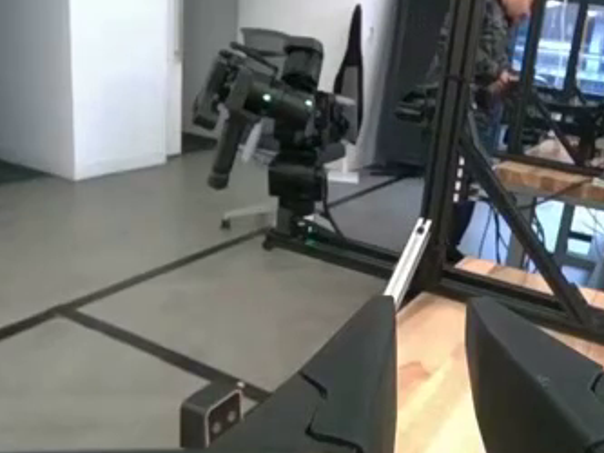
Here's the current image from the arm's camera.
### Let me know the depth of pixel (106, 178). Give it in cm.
Pixel (106, 178) sits about 420 centimetres away.

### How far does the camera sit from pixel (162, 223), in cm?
I'd estimate 347 centimetres.

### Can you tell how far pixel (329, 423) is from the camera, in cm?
Around 6 centimetres.

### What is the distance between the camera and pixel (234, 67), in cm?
Close to 85 centimetres.

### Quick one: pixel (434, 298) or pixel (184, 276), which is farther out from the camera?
Pixel (184, 276), it's more distant.

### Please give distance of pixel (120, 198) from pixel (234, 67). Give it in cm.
That's roughly 316 centimetres.

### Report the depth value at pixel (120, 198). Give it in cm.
That's 384 centimetres.

